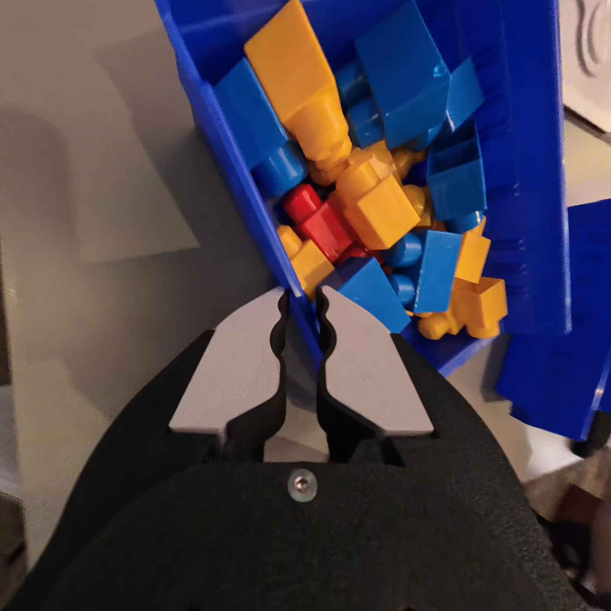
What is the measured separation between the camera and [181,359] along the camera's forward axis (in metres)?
0.082

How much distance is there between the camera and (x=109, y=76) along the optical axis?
154mm

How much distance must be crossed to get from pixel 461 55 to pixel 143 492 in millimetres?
277

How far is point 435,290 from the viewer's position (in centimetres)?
20.3

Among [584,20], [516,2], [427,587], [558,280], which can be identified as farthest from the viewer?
[584,20]

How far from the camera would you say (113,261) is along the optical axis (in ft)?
0.565

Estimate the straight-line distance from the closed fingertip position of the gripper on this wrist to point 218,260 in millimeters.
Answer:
89

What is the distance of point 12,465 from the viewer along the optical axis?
29.6cm

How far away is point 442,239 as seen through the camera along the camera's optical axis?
19.2 cm

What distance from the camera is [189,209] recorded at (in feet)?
0.603

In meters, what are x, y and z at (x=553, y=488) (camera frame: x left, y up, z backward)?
(-2.200, -1.624, -2.277)

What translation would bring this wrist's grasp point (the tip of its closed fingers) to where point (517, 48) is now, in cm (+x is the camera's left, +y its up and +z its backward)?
(-13.0, 14.8, -1.1)

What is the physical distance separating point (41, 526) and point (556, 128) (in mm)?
444

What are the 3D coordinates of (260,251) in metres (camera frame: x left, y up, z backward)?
(0.029, 0.035, -0.167)

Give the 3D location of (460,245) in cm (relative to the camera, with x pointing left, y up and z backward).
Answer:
(-12.4, 4.8, -20.5)

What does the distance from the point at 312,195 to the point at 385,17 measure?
104 mm

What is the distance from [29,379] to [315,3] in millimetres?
269

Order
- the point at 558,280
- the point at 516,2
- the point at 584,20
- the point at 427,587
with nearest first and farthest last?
the point at 427,587 → the point at 516,2 → the point at 558,280 → the point at 584,20

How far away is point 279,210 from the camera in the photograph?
7.70 inches

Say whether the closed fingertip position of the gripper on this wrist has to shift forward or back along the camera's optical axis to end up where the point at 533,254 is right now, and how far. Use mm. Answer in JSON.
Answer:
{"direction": "forward", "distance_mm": 64}

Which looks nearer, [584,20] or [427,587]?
[427,587]

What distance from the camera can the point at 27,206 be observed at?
0.151m

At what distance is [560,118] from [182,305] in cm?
28.0

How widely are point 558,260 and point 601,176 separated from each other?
34.7 cm

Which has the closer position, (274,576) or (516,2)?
(274,576)

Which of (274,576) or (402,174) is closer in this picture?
(274,576)

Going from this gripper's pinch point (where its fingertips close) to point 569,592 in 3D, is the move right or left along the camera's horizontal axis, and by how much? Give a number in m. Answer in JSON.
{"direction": "right", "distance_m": 0.043}
